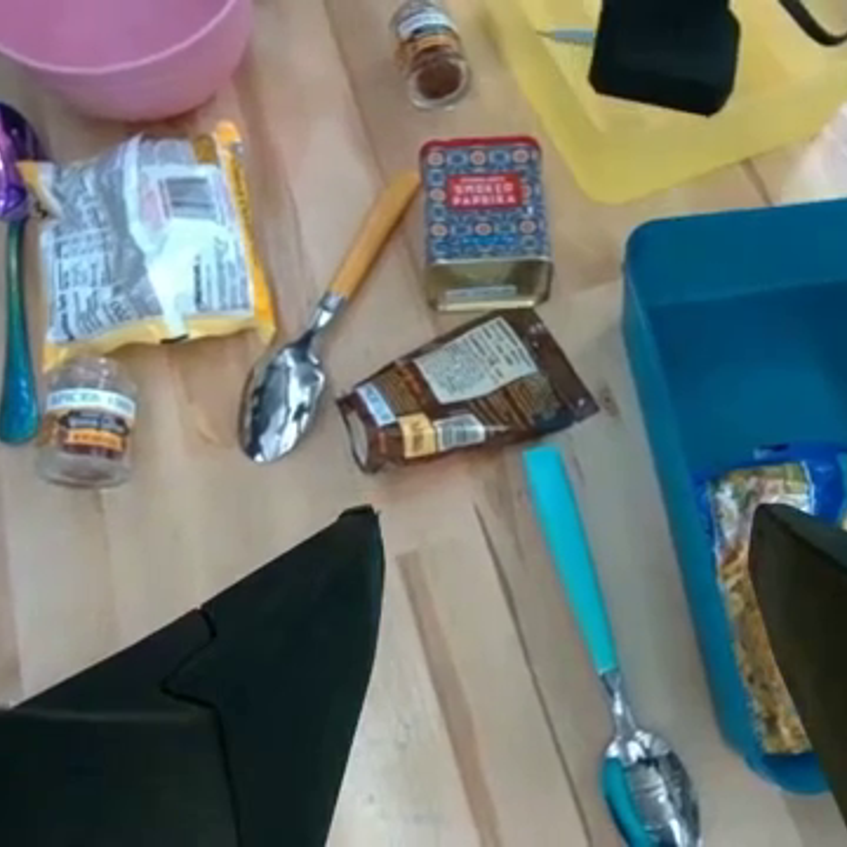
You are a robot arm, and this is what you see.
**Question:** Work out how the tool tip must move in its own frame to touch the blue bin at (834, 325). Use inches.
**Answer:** right 6.6 inches, down 1.8 inches and forward 12.6 inches

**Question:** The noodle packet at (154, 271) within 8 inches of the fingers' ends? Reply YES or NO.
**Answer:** NO

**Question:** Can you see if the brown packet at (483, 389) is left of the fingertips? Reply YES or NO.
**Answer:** YES

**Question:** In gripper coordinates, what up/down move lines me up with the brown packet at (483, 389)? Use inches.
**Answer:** down 2.7 inches

